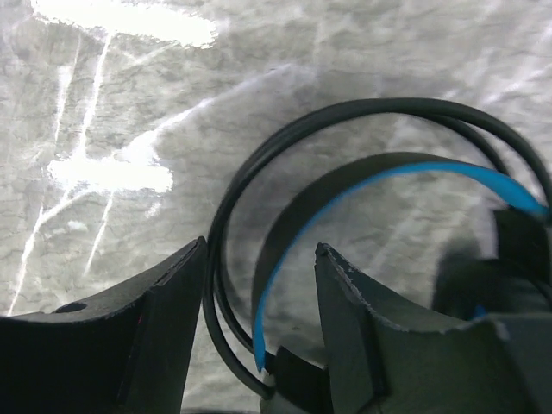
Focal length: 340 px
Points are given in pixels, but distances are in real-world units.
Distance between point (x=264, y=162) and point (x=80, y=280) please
around 12.3 centimeters

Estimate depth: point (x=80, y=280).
around 18.8 centimeters

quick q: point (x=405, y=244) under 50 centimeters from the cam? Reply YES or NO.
YES

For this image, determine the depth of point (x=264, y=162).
around 16.8 centimeters

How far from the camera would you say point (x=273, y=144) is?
around 16.7 centimeters

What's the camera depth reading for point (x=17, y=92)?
around 14.9 centimeters

